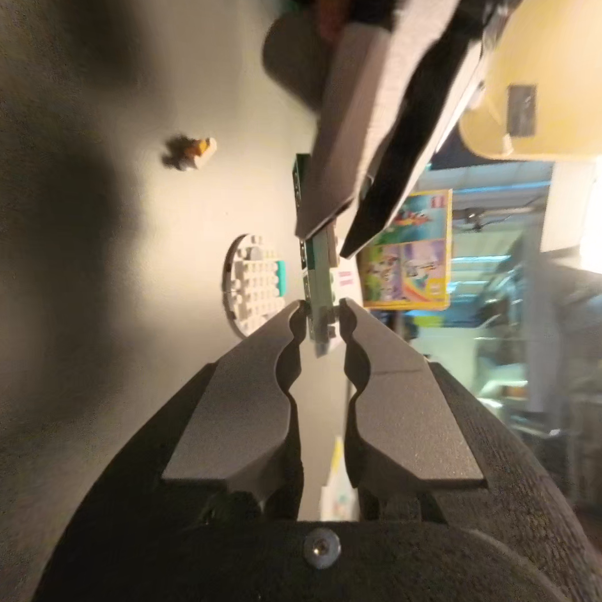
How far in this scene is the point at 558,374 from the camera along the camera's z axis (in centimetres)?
409.0

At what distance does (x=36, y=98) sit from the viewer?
93 mm

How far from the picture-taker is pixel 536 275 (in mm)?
4506

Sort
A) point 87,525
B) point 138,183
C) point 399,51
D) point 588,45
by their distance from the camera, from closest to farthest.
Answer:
point 87,525
point 399,51
point 138,183
point 588,45

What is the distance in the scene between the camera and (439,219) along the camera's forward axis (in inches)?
19.90

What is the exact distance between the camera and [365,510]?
62.8 centimetres

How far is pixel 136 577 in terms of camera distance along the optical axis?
0.149ft

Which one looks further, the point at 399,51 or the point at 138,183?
the point at 138,183

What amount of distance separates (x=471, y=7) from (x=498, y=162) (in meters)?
2.408

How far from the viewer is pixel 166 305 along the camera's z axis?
5.11 inches

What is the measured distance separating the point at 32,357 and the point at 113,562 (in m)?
0.059

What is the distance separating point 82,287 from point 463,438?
0.112m

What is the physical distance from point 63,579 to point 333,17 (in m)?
0.152

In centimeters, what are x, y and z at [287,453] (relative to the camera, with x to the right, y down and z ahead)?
(-0.3, 3.5, 6.9)

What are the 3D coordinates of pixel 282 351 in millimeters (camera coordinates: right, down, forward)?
(-6, 17, 100)

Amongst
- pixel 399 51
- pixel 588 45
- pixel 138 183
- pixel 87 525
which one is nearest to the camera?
pixel 87 525

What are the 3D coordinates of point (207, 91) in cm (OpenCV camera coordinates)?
(-4.2, -9.5, 16.0)

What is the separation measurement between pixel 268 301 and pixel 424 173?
16.761ft

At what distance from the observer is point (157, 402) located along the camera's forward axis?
4.83 inches

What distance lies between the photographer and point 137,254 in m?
0.118

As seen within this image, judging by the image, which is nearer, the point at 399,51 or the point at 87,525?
the point at 87,525

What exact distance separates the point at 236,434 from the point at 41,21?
0.387 ft

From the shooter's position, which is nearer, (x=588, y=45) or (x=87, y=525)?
(x=87, y=525)
